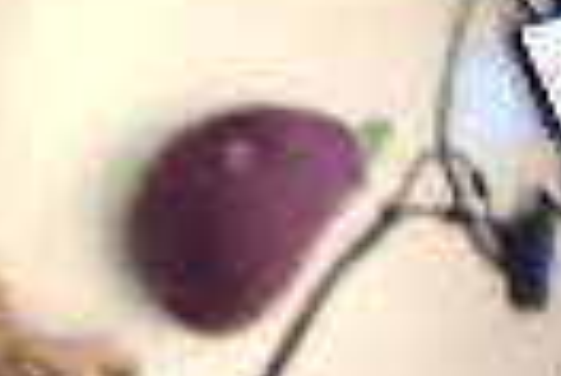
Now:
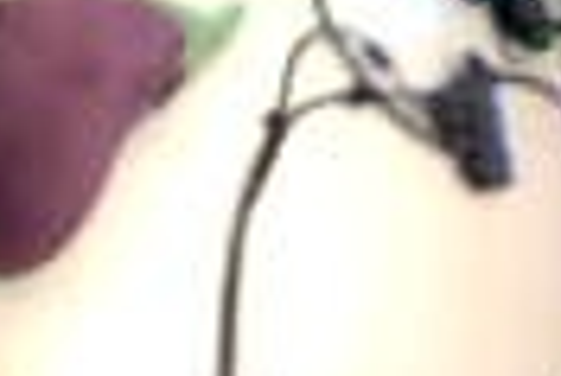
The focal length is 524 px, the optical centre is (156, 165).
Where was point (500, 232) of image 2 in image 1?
[522, 345]
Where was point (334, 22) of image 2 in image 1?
[449, 145]
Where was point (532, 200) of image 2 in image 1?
[555, 324]
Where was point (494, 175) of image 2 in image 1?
[533, 296]
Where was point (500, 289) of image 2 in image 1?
out of view
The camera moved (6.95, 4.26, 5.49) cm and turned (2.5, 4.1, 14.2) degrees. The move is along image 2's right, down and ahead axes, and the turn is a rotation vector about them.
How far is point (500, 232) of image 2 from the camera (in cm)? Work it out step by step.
Match in image 1: (522, 345)
Lens distortion: too large to triangulate
Depth ≈ 31.0 cm
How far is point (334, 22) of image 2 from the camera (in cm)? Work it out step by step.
Match in image 1: (449, 145)
Lens distortion: too large to triangulate
Depth ≈ 30.6 cm
